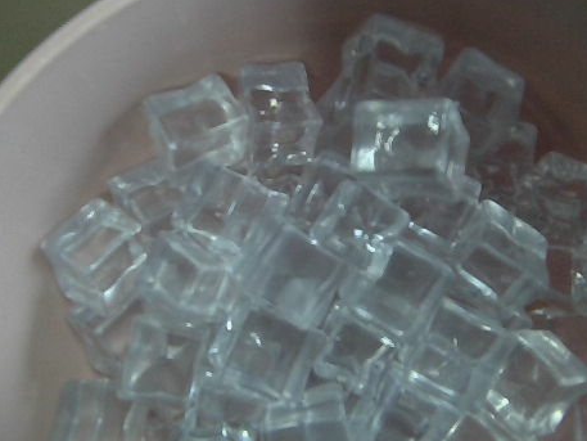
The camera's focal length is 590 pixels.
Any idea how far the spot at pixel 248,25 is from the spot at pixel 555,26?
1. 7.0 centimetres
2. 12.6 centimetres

1. 7.0 centimetres

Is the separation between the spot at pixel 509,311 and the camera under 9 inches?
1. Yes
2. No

1. Yes

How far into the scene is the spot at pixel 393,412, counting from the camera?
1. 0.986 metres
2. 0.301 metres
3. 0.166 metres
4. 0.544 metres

3. 0.166 metres

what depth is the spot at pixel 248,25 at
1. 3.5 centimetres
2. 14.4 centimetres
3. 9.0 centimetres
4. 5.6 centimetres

2. 14.4 centimetres

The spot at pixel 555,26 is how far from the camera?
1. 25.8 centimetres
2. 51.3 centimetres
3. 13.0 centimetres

3. 13.0 centimetres

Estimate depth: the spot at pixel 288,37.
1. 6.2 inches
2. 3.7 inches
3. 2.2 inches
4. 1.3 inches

1. 6.2 inches

